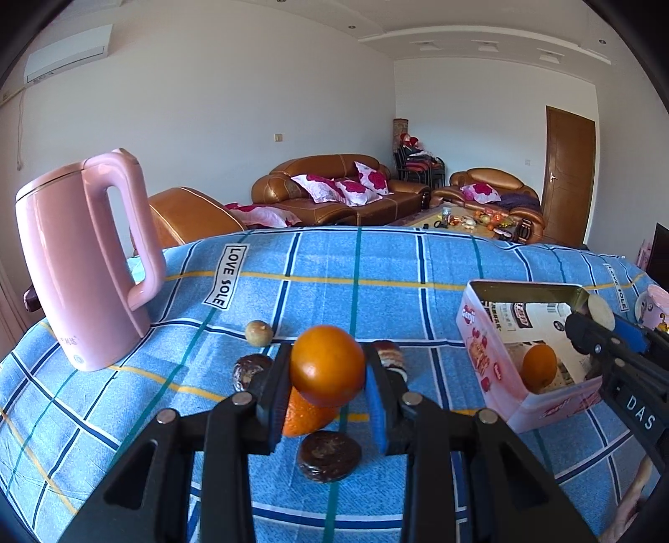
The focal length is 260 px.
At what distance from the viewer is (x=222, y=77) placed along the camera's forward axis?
5.286 ft

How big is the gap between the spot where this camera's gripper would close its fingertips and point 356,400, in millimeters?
74

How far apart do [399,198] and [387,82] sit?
8.220 feet

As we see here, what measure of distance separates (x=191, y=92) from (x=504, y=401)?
2.547m

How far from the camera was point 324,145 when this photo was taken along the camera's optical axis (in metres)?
2.799

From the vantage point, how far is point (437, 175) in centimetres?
341.8

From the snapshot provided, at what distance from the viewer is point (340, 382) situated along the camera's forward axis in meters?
0.098

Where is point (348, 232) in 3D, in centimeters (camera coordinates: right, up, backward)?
(2.8, 6.8, -32.3)

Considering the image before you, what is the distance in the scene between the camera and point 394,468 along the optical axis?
12.7cm

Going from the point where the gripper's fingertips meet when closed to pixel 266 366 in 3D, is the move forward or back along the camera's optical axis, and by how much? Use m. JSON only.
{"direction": "forward", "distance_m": 0.049}

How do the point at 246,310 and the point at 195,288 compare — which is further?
the point at 195,288

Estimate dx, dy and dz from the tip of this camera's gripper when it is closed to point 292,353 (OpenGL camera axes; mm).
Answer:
(-15, 5, 21)

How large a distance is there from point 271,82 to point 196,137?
103.0cm

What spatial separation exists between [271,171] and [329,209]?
3.103ft

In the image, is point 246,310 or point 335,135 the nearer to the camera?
point 246,310

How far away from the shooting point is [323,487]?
120mm

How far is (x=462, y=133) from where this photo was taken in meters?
3.111

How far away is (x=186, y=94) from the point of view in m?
1.461

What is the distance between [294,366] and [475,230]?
177.1 centimetres

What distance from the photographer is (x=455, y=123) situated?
3.103 m

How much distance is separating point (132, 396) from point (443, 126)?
180.65 inches

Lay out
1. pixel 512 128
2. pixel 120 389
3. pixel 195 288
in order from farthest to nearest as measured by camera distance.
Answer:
pixel 512 128 > pixel 195 288 > pixel 120 389

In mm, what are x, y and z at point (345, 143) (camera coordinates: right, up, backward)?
(240, 1887, -3028)

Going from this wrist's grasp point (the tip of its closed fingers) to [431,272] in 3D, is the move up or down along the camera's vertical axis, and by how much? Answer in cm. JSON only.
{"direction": "up", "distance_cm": 5.0}

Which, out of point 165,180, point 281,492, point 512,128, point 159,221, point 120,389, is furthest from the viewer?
point 512,128

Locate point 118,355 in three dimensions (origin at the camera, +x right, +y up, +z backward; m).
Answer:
(-0.233, -0.078, -0.206)

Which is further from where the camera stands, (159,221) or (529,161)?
(529,161)
